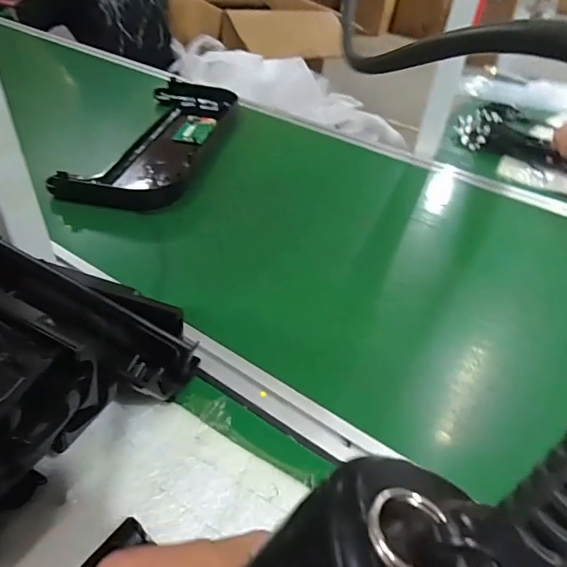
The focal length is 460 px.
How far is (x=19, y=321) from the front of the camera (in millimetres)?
360

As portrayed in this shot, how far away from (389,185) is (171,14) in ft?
5.488

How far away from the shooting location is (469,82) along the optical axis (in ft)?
4.379

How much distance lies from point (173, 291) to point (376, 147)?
1.894 feet

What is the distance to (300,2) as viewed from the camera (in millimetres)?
2007

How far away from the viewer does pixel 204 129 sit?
3.142 feet

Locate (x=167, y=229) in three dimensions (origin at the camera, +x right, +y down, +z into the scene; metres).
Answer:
(-0.175, -0.082, 0.699)

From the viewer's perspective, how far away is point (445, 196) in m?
0.836

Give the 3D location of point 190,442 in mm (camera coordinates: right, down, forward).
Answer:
(-88, 149, 434)

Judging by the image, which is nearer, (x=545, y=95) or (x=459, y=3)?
(x=459, y=3)

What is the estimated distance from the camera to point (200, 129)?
0.959 meters

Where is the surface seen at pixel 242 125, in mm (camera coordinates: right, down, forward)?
(-86, -331, 968)

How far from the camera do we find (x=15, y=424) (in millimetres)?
327

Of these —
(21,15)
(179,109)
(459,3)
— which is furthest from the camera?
(21,15)

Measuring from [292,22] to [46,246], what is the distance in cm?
180.8

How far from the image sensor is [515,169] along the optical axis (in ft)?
3.033

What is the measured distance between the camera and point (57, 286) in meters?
0.444

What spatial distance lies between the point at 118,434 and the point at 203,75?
56.46 inches

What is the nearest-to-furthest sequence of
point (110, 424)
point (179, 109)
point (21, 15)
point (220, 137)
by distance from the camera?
point (110, 424), point (220, 137), point (179, 109), point (21, 15)

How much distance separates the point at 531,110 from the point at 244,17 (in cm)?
114.3

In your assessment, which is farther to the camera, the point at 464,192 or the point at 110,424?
the point at 464,192

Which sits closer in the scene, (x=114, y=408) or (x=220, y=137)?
(x=114, y=408)

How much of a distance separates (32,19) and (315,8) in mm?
1127
